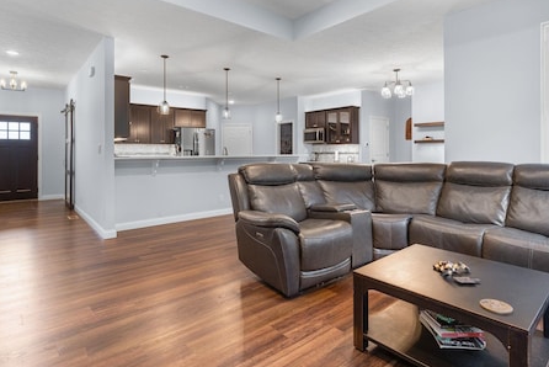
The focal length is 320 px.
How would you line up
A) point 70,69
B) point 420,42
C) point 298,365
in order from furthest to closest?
point 70,69
point 420,42
point 298,365

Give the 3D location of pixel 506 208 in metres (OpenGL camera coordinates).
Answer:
(2.11, -0.22, -2.97)

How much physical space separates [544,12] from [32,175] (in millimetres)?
9678

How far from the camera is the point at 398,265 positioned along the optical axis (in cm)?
203

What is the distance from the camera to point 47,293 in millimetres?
2740

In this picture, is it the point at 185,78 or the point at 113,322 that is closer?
the point at 113,322

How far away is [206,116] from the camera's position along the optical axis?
9088mm

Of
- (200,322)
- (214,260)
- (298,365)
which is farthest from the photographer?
(214,260)

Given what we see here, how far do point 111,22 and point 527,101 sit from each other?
4716mm

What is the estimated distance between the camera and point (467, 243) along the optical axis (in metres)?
2.74

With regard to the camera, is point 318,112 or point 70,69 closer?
point 70,69

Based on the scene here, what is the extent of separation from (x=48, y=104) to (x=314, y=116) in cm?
659

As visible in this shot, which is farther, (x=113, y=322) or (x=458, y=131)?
(x=458, y=131)

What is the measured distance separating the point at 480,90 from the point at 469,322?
10.1ft

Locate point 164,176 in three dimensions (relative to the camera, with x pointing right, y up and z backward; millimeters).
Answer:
(-1762, 127, -5204)

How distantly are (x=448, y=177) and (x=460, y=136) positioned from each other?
70 centimetres

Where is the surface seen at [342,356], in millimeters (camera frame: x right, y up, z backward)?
(382, -956, -1901)

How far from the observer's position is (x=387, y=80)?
698cm

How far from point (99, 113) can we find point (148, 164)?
3.27 ft

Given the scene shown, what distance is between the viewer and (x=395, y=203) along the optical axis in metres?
3.62

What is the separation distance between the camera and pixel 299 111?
8.78 m

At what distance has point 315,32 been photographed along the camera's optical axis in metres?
4.12

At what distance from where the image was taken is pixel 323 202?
361 cm
